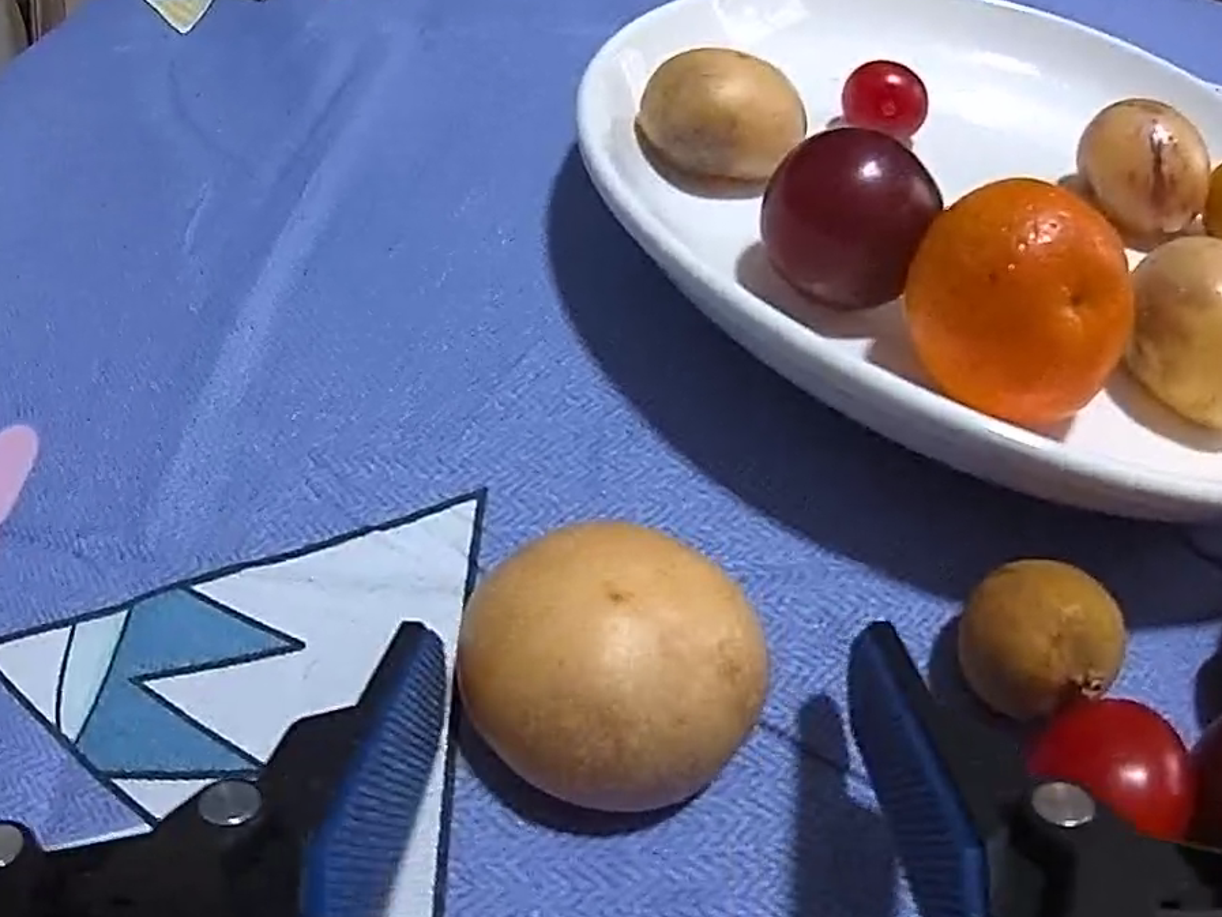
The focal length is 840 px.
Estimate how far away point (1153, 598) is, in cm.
14.4
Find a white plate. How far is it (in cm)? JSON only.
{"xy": [1015, 79], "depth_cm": 27.6}
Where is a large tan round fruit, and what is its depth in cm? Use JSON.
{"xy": [615, 664], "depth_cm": 10.6}
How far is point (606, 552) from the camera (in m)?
0.117
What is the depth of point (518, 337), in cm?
18.9
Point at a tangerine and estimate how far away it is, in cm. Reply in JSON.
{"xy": [1015, 282], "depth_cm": 13.5}
